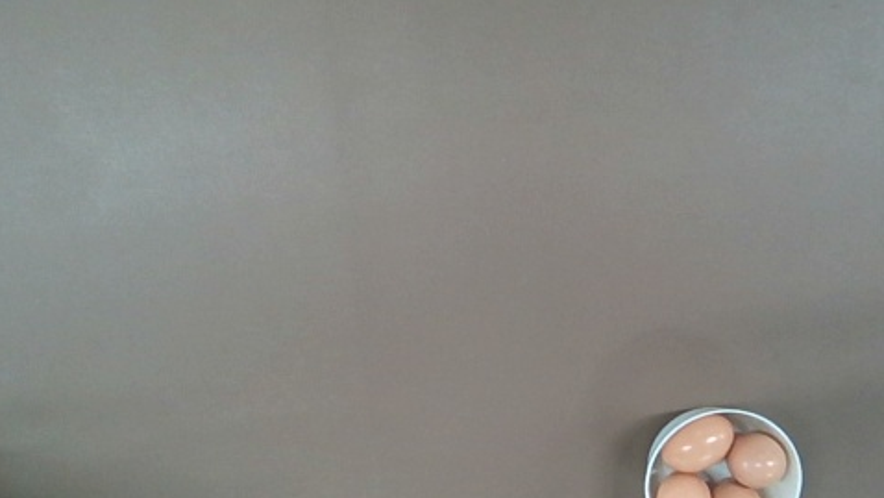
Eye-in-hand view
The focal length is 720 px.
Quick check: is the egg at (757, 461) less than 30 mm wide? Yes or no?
No
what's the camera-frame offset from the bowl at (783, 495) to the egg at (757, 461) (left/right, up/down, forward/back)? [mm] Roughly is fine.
25 mm to the left, 28 mm up, 13 mm back
